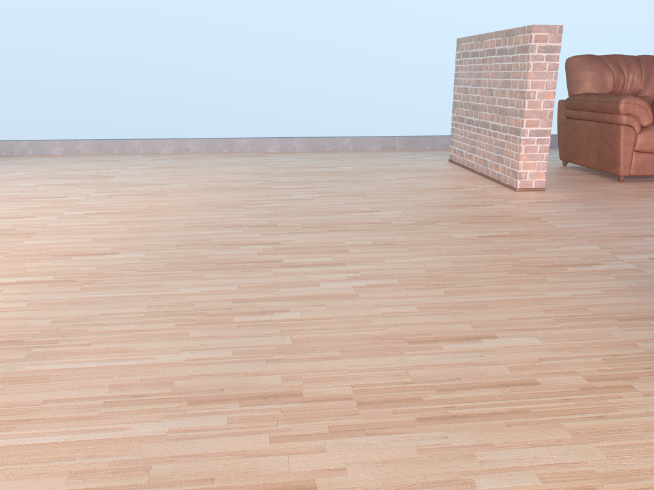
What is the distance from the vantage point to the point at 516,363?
1544mm

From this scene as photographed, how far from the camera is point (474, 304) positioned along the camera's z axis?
195cm

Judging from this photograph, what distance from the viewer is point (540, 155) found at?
12.4ft

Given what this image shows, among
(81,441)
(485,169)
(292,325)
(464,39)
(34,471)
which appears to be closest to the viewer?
(34,471)

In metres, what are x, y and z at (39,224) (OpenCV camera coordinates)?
(-1.50, -0.11, 2.96)

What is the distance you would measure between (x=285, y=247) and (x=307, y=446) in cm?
145

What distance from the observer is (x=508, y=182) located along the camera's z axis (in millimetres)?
3951

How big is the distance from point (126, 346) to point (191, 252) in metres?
0.91

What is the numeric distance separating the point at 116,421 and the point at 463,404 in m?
0.81

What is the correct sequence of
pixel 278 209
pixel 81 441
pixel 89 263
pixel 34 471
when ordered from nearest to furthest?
1. pixel 34 471
2. pixel 81 441
3. pixel 89 263
4. pixel 278 209

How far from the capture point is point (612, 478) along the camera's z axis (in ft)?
3.62

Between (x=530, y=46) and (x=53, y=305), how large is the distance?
3126mm

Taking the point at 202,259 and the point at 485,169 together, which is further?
the point at 485,169

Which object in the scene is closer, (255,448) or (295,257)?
(255,448)

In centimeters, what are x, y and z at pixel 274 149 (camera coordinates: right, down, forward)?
(-53, -97, 577)

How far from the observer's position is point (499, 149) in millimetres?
4092

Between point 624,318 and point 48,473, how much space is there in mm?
1691

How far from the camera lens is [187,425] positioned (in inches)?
50.1

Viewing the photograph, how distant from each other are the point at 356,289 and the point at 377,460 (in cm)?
96

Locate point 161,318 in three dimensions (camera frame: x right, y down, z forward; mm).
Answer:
(-535, 238, 1827)

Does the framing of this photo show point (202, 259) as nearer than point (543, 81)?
Yes

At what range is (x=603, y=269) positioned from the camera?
230cm

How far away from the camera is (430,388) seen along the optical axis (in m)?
1.42
